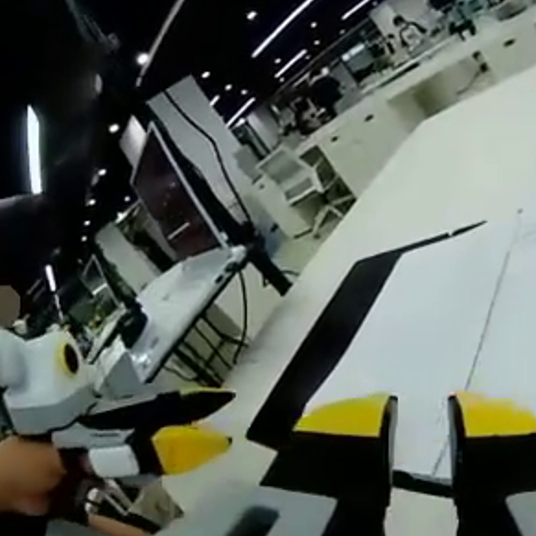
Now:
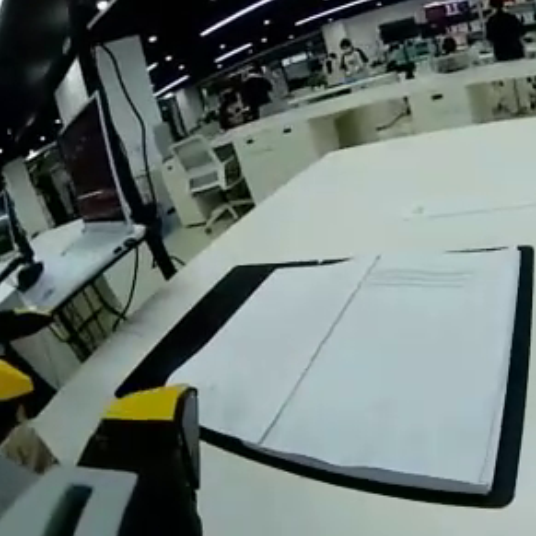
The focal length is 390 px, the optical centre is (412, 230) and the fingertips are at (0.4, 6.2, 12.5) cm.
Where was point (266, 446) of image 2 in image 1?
[442, 475]
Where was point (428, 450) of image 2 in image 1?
out of view
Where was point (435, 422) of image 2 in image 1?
out of view
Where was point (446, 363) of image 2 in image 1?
out of view
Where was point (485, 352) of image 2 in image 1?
out of view
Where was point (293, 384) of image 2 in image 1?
[466, 373]
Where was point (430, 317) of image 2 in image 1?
out of view
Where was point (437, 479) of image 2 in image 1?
out of view
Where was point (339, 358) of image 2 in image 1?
[515, 338]
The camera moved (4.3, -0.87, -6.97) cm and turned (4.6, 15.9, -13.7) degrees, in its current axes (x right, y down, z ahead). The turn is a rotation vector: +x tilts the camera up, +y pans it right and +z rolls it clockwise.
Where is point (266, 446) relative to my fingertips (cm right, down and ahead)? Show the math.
In image 1: (442, 475)
Lens distortion: too large to triangulate
Estimated depth ≈ 26.7 cm
Right of the camera ≈ -12.0 cm
Down from the camera ≈ 17.7 cm
From the fingertips = (right, down, depth) - fingertips = (-12.0, 17.7, 26.7) - (0.4, 6.2, 12.5) = (-12.4, 11.5, 14.2) cm
Between the fingers? no
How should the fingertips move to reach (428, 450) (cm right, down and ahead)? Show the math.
In image 1: out of view, so can't triangulate
Estimated depth ≈ 23.9 cm
Right of the camera ≈ 1.1 cm
Down from the camera ≈ 15.2 cm
From the fingertips = (right, down, depth) - fingertips = (1.1, 15.2, 23.9) - (0.4, 6.2, 12.5) = (0.7, 9.0, 11.4) cm
Between the fingers? no
